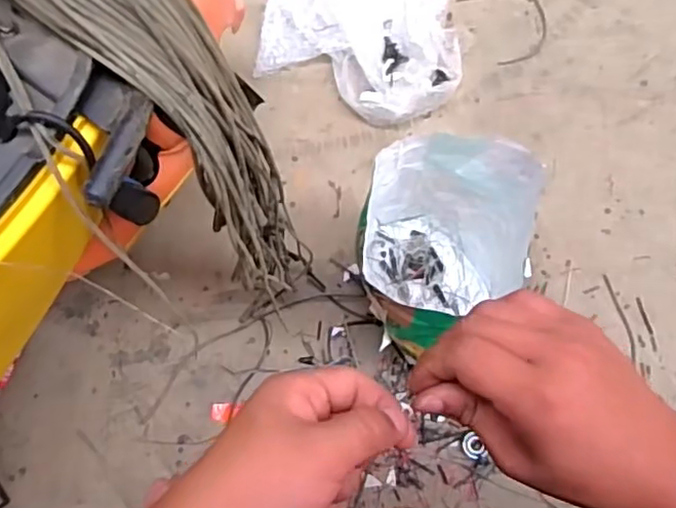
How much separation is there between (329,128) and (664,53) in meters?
0.577

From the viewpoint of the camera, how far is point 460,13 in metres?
1.150

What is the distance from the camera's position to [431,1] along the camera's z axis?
1.129m

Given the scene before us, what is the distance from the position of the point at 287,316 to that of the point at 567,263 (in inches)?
16.65

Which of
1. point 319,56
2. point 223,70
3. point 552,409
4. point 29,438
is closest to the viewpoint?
point 552,409

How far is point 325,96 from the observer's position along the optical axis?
1.077 meters

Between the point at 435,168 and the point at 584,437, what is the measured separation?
0.586 meters

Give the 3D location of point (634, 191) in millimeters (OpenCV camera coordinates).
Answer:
(458, -92, 1011)

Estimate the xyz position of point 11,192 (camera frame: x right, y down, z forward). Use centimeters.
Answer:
(-20.1, -3.6, 38.8)

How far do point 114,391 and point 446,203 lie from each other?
1.771ft

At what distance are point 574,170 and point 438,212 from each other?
25.3 cm

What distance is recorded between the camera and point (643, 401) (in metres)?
0.291

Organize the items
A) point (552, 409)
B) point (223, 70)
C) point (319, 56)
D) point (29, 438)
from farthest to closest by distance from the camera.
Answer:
point (319, 56), point (29, 438), point (223, 70), point (552, 409)

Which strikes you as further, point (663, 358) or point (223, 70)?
point (663, 358)

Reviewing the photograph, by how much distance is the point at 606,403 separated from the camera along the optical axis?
10.94 inches

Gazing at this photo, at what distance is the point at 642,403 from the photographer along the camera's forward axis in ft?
0.950

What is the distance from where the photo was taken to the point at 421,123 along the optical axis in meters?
1.051

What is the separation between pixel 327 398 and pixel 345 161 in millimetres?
753

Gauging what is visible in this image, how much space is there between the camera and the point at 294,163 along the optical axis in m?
1.022

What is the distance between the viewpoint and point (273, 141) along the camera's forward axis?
1031 mm

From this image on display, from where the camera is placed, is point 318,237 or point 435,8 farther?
point 435,8

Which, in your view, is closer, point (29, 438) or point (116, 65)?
point (116, 65)

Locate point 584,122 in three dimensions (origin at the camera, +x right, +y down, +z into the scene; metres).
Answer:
(0.399, -0.208, 1.070)
